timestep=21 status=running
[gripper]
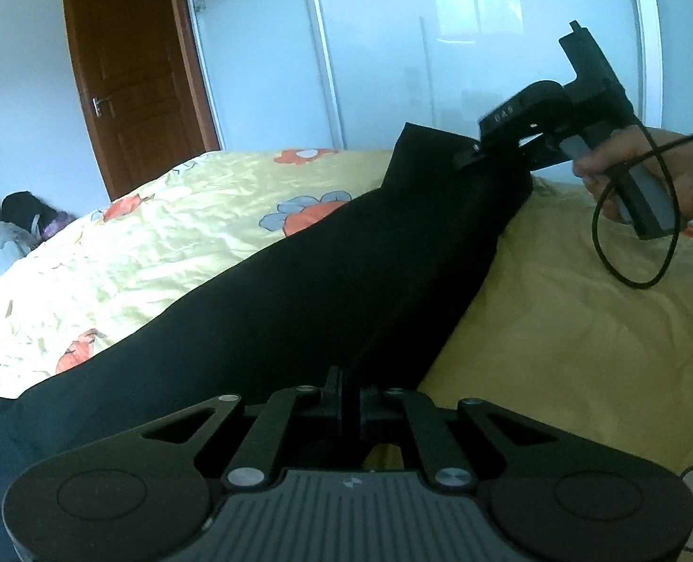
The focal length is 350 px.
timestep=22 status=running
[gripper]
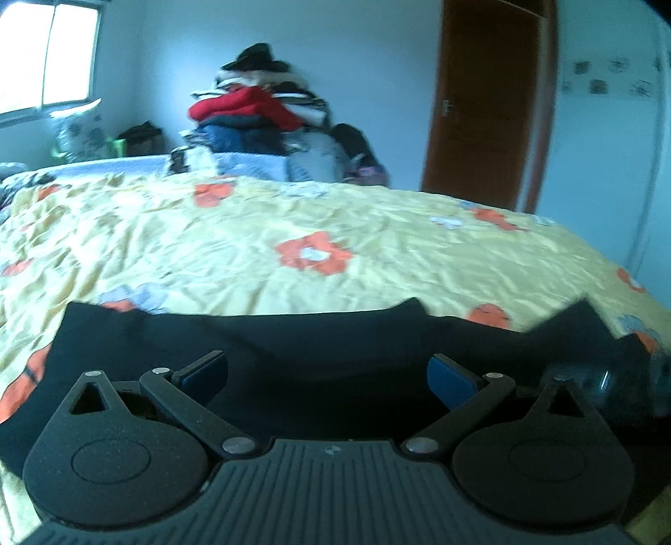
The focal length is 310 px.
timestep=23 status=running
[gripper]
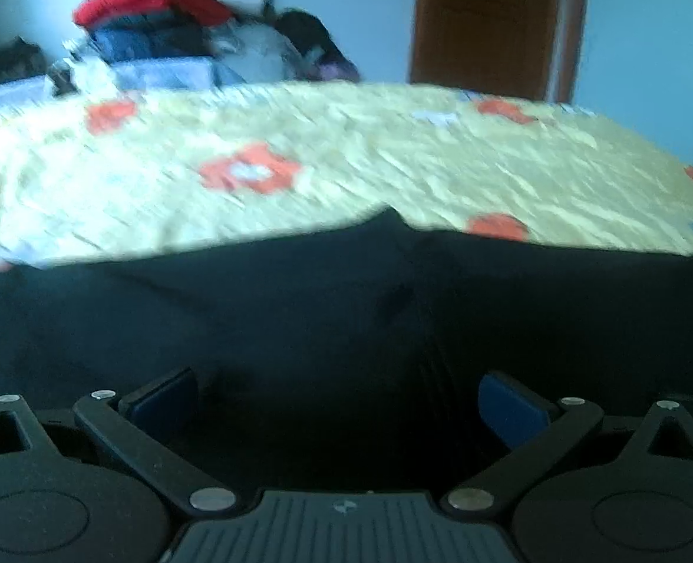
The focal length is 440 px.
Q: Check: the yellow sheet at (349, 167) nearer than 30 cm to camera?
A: no
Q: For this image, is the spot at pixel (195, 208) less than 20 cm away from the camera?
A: no
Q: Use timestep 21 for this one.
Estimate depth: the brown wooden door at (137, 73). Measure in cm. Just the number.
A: 177.3
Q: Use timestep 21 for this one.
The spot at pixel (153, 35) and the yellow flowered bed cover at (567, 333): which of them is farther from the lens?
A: spot at pixel (153, 35)
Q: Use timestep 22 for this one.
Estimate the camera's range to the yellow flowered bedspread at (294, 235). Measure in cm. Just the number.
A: 40.0
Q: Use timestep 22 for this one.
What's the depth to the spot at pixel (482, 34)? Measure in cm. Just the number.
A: 169.9
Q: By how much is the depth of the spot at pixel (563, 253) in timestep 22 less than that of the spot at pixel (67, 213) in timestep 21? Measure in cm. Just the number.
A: 126.0
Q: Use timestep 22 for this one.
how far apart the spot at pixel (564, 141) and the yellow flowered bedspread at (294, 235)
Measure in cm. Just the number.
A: 138.0
